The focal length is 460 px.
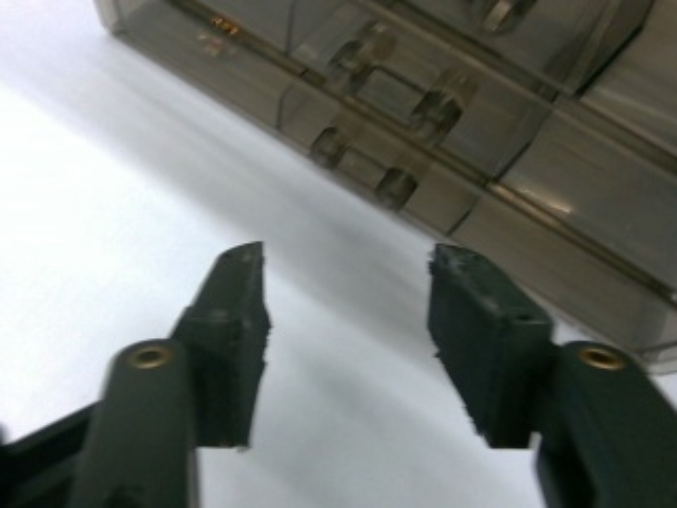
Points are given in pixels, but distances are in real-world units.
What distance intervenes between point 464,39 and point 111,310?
0.120 m

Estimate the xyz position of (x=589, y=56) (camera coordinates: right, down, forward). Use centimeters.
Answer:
(5.0, -4.0, 9.5)

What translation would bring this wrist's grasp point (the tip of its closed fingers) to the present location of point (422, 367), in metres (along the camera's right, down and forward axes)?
(0.024, 0.029, 0.033)

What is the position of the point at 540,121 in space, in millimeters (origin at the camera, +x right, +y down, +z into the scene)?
(47, -31, 111)

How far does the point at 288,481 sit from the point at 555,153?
110 millimetres

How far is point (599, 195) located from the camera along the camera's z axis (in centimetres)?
11.9

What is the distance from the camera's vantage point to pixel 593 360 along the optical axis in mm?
69

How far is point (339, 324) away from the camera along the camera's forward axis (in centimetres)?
14.6

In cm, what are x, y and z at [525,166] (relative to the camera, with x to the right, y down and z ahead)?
(4.8, -2.3, 12.3)

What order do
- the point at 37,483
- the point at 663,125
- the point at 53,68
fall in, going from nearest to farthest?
the point at 37,483
the point at 663,125
the point at 53,68

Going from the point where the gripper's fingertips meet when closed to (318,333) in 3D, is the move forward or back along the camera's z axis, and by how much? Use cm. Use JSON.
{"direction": "forward", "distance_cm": 3.1}

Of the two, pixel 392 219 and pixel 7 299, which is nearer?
pixel 7 299

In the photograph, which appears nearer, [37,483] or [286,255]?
[37,483]

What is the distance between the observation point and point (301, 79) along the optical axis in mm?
144

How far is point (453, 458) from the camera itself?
0.449 feet

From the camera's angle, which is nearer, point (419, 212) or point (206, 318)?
point (206, 318)

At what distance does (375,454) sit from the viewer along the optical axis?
0.133 metres

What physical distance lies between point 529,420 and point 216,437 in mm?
51

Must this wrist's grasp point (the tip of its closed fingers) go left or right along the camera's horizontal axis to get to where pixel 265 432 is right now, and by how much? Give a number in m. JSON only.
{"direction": "left", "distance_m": 0.023}

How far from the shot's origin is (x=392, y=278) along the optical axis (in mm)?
156

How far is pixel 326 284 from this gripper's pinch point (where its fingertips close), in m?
0.039

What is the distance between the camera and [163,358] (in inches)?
2.56

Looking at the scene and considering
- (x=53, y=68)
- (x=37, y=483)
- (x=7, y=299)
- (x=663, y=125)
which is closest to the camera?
(x=37, y=483)

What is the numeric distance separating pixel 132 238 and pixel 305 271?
5.7 centimetres

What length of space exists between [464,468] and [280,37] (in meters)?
0.137

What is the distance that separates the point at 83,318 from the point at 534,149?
133 millimetres

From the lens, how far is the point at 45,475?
2.26 inches
